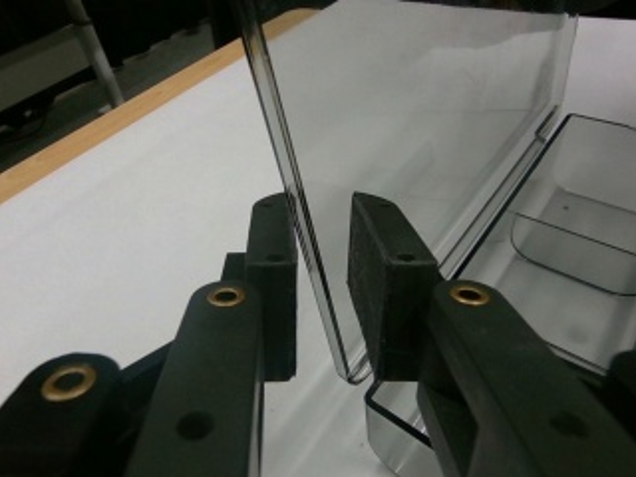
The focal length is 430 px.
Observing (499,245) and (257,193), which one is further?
(257,193)

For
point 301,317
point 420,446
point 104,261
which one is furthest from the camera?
point 104,261

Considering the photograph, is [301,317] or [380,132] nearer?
[380,132]

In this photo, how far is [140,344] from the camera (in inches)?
7.70

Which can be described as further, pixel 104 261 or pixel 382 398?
pixel 104 261

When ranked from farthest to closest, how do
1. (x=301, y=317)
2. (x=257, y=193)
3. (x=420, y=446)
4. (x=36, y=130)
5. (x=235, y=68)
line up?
1. (x=36, y=130)
2. (x=235, y=68)
3. (x=257, y=193)
4. (x=301, y=317)
5. (x=420, y=446)

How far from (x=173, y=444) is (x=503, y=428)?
0.126 feet

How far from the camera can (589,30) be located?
40.1 centimetres

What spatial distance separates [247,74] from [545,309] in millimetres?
321

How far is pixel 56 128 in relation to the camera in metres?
1.911

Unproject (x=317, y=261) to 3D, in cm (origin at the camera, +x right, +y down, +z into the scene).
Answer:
(0.0, 0.5, 10.2)

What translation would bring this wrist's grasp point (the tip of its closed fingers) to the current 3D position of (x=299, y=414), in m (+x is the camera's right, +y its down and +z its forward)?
(-0.006, 0.073, 0.060)

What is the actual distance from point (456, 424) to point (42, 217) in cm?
28.6

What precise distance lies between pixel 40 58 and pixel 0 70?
146 millimetres

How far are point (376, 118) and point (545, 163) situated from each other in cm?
15.0

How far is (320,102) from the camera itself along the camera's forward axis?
90 mm

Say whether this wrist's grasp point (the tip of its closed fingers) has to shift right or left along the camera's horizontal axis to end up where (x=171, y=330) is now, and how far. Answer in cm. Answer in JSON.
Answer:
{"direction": "left", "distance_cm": 6.8}

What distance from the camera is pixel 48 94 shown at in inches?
74.14

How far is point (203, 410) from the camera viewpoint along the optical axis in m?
0.052

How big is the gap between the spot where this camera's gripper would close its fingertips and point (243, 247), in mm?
135

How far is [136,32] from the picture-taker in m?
2.343

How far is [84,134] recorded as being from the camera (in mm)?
369

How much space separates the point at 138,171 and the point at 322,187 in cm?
24.2

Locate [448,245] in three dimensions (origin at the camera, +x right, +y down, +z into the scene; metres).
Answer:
(0.051, 0.003, 0.174)

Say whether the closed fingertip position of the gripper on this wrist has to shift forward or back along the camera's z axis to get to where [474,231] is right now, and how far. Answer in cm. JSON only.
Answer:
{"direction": "forward", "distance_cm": 7.1}

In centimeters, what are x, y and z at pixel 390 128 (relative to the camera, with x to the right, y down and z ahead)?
(1.9, -2.9, 11.4)

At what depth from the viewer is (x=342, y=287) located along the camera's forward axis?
0.370 feet
